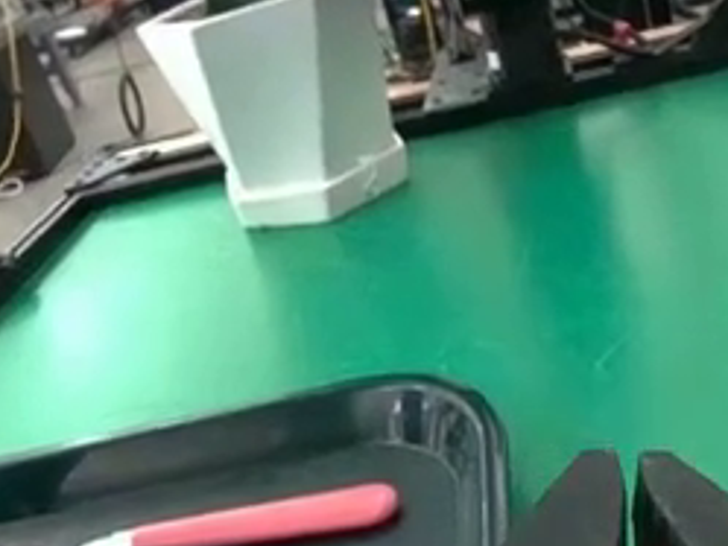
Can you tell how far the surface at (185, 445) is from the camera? Depth: 16.7 in.
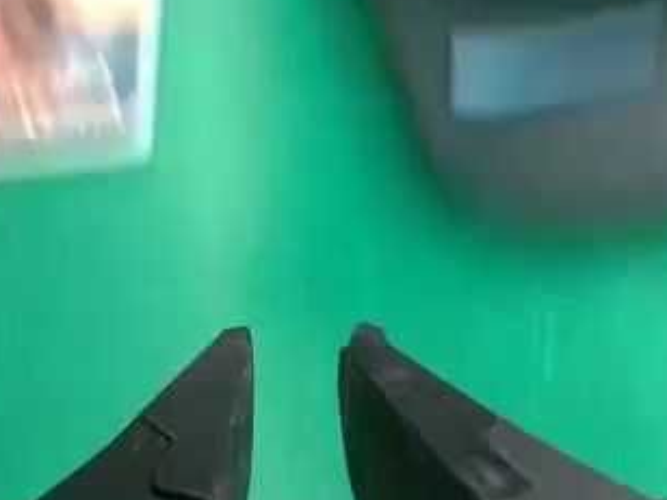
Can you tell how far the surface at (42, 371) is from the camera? Depth: 11.5 in.
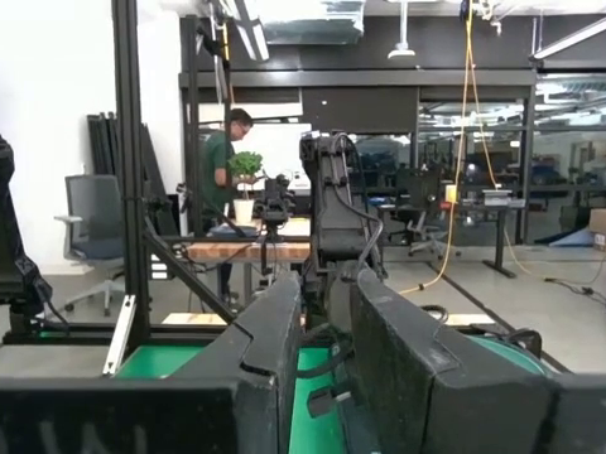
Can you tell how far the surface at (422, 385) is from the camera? Depth: 2.4 in.
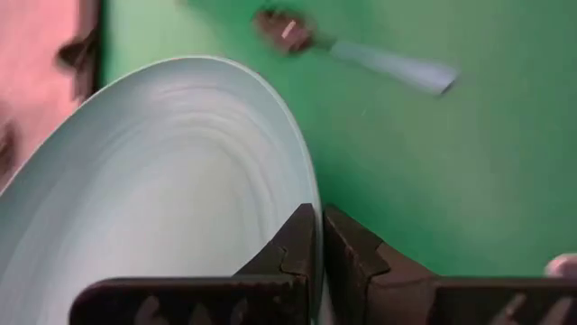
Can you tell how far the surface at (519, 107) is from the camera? Depth: 9.0 in.
